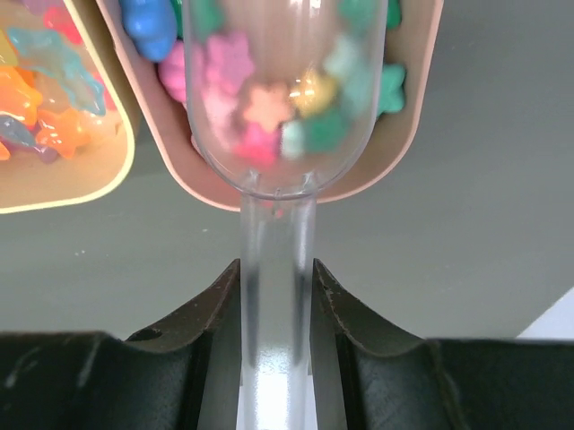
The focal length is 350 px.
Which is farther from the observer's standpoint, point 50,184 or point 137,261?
point 137,261

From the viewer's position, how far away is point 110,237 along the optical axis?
0.23 m

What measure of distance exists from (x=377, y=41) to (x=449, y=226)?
0.21m

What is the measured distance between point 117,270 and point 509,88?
27.4cm

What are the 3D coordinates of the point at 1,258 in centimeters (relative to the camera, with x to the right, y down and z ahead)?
(-18.8, 2.7, 22.9)

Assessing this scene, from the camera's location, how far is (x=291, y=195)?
0.11 m

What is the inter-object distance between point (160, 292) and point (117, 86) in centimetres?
20.6

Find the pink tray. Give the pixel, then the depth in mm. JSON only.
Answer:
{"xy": [391, 146], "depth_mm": 149}

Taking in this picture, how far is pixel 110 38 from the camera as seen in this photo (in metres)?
0.11

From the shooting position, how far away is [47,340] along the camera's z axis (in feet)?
0.11

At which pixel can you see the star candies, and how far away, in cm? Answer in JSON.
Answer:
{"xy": [147, 27], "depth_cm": 11.2}

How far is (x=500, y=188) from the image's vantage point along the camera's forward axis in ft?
0.81

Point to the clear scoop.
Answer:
(277, 135)

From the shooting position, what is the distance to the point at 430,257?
304 mm

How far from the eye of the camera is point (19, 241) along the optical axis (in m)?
0.22

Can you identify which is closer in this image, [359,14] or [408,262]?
[359,14]

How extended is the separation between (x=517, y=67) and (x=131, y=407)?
8.46 inches

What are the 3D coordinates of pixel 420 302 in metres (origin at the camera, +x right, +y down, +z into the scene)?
(0.141, 0.089, 0.370)

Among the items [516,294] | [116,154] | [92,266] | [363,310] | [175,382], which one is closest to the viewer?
[175,382]

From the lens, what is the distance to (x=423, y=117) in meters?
0.19
